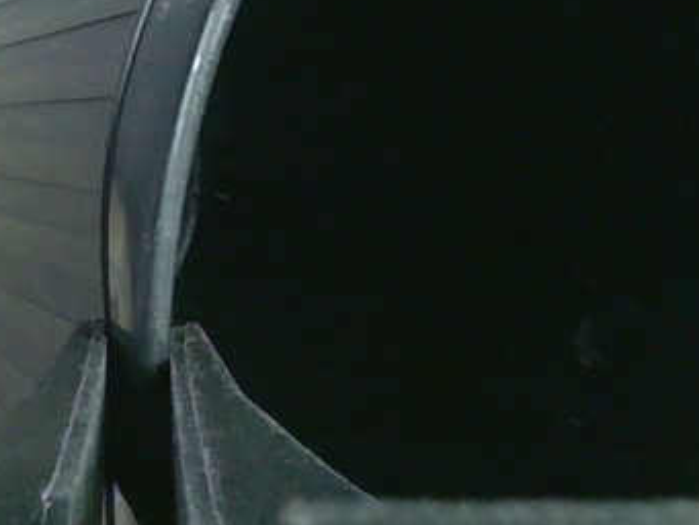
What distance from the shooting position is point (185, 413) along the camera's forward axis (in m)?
0.100

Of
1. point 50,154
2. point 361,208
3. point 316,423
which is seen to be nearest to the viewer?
point 50,154

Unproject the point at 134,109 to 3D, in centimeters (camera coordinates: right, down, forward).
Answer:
(-3.2, -2.3, 12.6)

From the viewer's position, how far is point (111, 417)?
0.317ft

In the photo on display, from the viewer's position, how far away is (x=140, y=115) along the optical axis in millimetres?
125

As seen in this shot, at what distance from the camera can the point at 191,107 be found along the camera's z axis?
0.120m

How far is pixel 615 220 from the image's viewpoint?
11.92 inches

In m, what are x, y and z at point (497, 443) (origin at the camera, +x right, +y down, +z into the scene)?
(0.042, 0.054, 0.283)

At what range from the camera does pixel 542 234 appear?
0.994 feet

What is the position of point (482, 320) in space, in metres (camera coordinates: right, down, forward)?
(0.040, 0.018, 0.297)

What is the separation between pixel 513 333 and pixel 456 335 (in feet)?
0.061

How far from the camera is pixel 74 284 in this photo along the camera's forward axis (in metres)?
0.156

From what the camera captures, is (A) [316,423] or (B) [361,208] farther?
(B) [361,208]

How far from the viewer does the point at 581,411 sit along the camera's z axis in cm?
29.5

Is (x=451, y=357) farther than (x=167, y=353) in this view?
Yes

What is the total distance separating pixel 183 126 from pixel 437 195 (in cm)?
18.6

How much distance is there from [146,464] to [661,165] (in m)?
0.222

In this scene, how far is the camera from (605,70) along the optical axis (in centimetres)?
28.7

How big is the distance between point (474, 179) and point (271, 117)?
0.225ft

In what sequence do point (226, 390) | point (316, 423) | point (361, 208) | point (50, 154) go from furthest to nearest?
1. point (361, 208)
2. point (316, 423)
3. point (50, 154)
4. point (226, 390)

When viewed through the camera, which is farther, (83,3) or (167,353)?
(83,3)

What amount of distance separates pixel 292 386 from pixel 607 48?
13.9cm

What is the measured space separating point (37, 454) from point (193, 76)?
0.193ft
